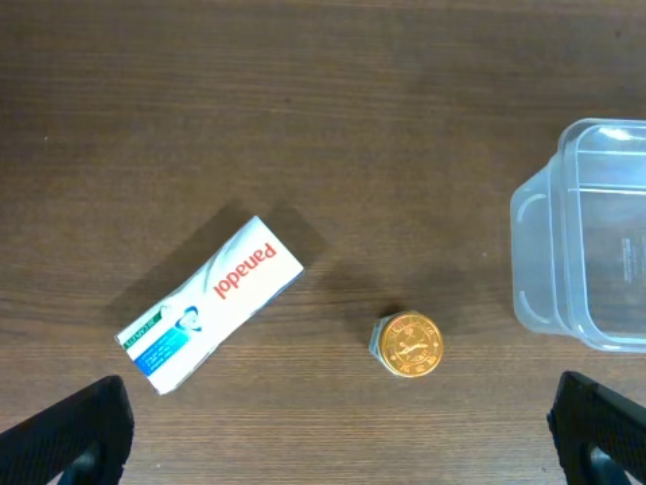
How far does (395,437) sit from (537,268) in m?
0.157

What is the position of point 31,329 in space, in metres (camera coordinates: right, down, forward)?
(-0.205, 0.061, 0.317)

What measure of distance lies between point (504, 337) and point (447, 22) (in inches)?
10.50

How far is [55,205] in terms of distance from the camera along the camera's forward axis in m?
0.334

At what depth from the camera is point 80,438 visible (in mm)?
80

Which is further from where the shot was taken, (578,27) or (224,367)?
(578,27)

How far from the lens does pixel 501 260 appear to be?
0.330 meters

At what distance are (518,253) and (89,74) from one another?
14.33 inches

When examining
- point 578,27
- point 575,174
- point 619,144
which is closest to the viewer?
point 575,174

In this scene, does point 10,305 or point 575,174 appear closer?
point 575,174

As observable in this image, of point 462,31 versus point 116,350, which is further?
point 462,31

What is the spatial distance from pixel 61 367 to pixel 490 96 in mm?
386

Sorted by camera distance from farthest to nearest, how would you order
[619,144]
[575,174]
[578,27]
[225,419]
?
[578,27] → [225,419] → [619,144] → [575,174]

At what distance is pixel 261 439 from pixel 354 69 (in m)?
0.293

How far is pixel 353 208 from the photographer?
0.336m

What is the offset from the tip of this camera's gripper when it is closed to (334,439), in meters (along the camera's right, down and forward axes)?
(0.004, 0.104, 0.209)

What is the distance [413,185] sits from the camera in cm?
34.1

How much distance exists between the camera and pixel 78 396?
0.278ft

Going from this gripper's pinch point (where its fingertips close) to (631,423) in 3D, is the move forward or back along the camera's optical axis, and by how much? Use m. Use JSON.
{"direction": "back", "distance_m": 0.027}

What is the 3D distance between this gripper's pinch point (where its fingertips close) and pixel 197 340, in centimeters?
20.9

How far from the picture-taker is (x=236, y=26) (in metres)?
0.365

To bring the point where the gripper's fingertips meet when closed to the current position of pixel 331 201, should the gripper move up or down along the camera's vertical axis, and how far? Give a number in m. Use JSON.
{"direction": "up", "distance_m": 0.066}

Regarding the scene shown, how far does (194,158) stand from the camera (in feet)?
1.124

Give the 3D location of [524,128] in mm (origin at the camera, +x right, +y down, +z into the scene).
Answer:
(166, -94, 351)

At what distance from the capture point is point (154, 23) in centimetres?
36.5

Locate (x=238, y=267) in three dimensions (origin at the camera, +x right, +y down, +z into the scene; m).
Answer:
(-0.056, 0.017, 0.295)

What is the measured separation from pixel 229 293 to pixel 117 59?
21.8 cm
